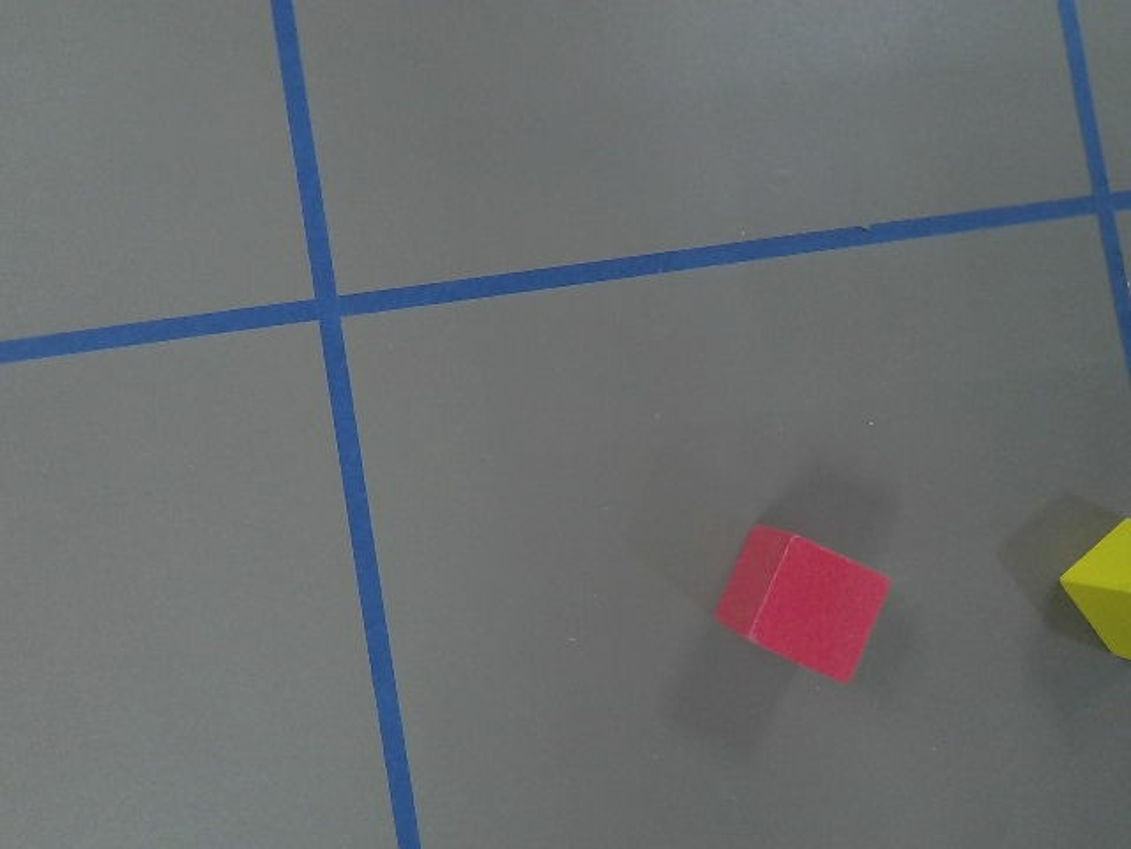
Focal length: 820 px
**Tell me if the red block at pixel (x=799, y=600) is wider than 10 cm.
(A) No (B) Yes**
A

